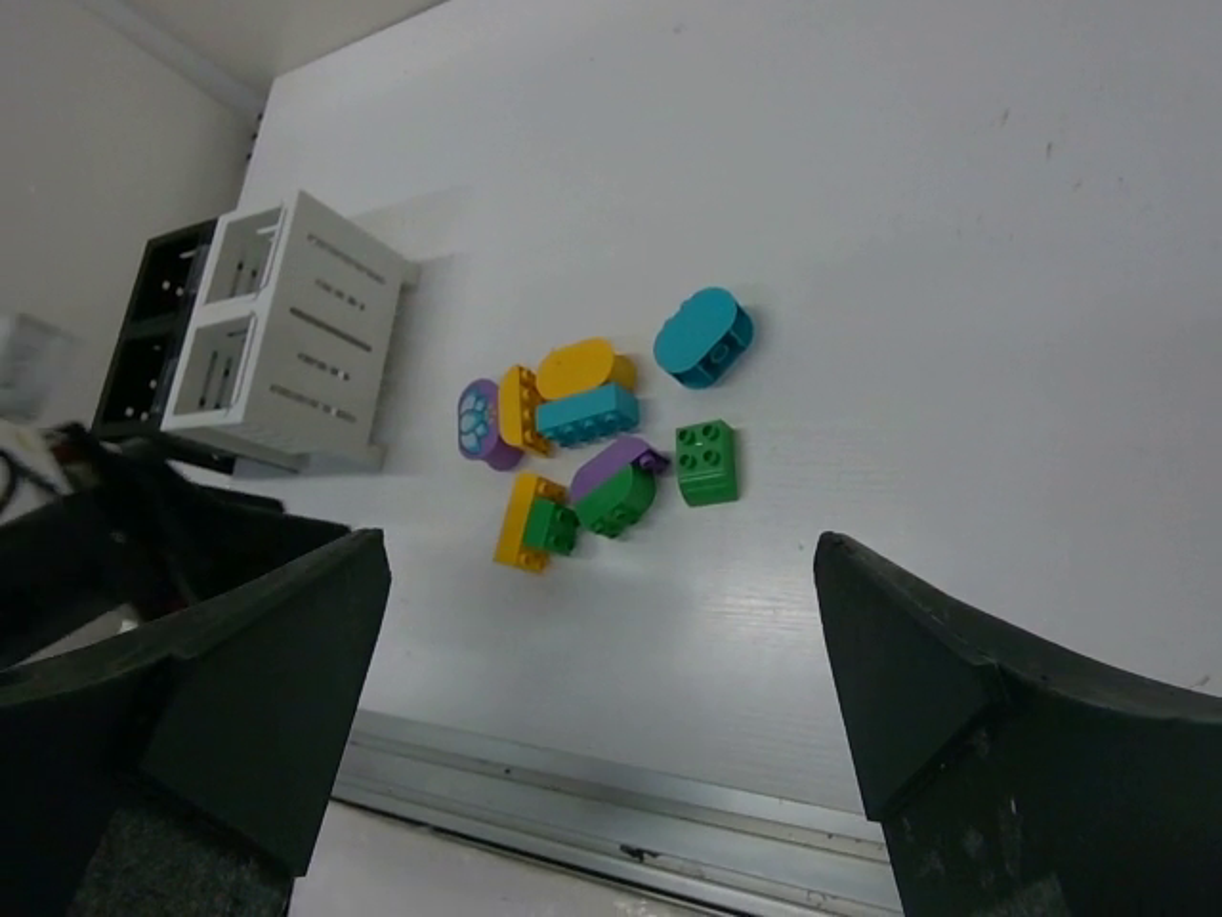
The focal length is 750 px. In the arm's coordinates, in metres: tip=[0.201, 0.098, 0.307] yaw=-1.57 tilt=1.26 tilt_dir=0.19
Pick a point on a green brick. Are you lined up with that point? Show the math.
Green brick: at (707, 467)
Spot straight below the gripper: (906, 651)
Offset right in the image ≈ -0.100 m
Offset up in the image ≈ 0.109 m
Image right, in the arm's axes = (cos(yaw), sin(yaw)) = (cos(-1.57), sin(-1.57)) = (0.001, -1.000)
Image up, in the arm's axes = (-sin(yaw), cos(yaw)) = (1.000, 0.001)
Move = offset right × image right + offset up × image up = -0.100 × (0.001, -1.000) + 0.109 × (1.000, 0.001) = (0.109, 0.100) m
Goal = tip + move = (0.201, 0.098) + (0.109, 0.100) = (0.310, 0.198) m
Length of the move = √(0.109² + 0.100²) = 0.148 m
Lined up (within 0.02 m)? 0.148 ≥ 0.02, so no
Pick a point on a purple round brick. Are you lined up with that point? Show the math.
Purple round brick: at (482, 444)
Spot straight below the gripper: (906, 651)
Offset right in the image ≈ -0.266 m
Offset up in the image ≈ 0.148 m
Image right, in the arm's axes = (cos(yaw), sin(yaw)) = (cos(-1.57), sin(-1.57)) = (0.001, -1.000)
Image up, in the arm's axes = (-sin(yaw), cos(yaw)) = (1.000, 0.001)
Move = offset right × image right + offset up × image up = -0.266 × (0.001, -1.000) + 0.148 × (1.000, 0.001) = (0.148, 0.266) m
Goal = tip + move = (0.201, 0.098) + (0.148, 0.266) = (0.349, 0.364) m
Length of the move = √(0.148² + 0.266²) = 0.304 m
Lined up (within 0.02 m)? 0.304 ≥ 0.02, so no
